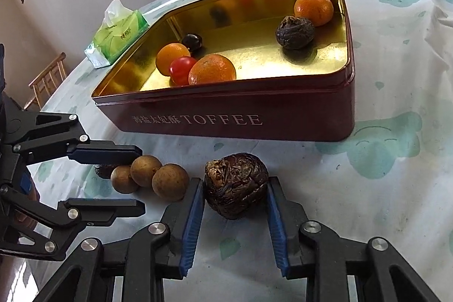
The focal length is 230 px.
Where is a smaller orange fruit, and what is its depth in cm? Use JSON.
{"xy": [213, 67], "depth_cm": 17.8}
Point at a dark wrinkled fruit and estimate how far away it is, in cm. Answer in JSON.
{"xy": [235, 181], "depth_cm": 10.7}
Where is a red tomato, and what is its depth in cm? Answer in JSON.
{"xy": [181, 66], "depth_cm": 21.5}
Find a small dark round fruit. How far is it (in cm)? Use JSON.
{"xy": [123, 184], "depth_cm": 15.3}
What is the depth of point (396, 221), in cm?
8.6
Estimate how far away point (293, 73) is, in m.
0.184
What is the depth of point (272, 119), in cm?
13.4
